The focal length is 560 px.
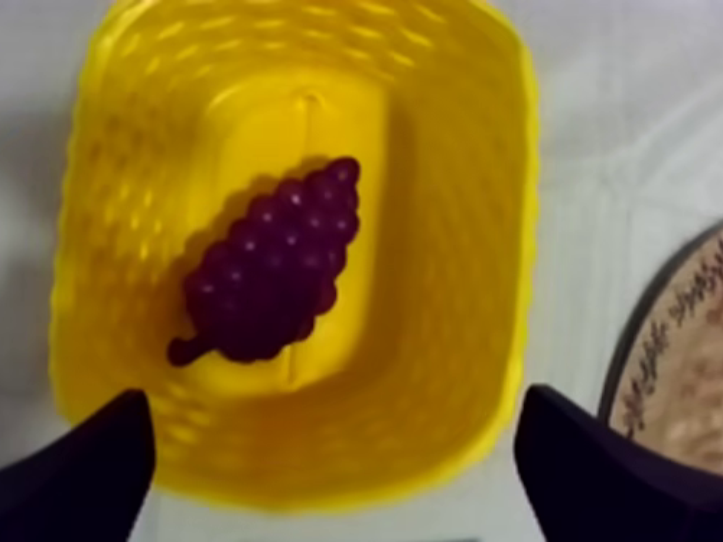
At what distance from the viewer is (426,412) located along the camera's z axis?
0.255 m

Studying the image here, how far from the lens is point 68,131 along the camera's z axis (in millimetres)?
295

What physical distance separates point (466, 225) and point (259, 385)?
147 millimetres

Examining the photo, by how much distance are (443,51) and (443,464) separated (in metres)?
0.188

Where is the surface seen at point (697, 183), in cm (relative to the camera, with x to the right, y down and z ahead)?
(24.3, -6.3, 34.5)

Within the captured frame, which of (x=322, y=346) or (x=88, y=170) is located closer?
(x=88, y=170)

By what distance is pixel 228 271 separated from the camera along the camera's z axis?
28.7 cm

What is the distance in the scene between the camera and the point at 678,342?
13.22 inches

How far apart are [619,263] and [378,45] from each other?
206 mm

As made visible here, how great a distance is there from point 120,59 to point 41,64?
0.473 ft

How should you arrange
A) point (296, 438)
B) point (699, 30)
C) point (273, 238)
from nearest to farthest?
1. point (296, 438)
2. point (273, 238)
3. point (699, 30)

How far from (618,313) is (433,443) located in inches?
7.11

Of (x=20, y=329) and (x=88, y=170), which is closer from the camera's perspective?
(x=88, y=170)

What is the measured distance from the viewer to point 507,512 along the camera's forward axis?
0.330 metres

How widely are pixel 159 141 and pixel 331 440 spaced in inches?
6.67

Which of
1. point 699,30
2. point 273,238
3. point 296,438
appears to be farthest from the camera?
point 699,30

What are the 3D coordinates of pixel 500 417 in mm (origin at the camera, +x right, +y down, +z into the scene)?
(57, 59, 218)

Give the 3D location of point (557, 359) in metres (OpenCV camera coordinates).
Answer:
(0.124, 0.055, 0.335)

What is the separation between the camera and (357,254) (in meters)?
0.318

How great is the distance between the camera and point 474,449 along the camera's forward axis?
0.216 m

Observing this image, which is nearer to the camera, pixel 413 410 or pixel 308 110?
pixel 413 410

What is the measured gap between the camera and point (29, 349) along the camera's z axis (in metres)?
0.293

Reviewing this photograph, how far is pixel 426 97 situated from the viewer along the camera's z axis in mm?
293
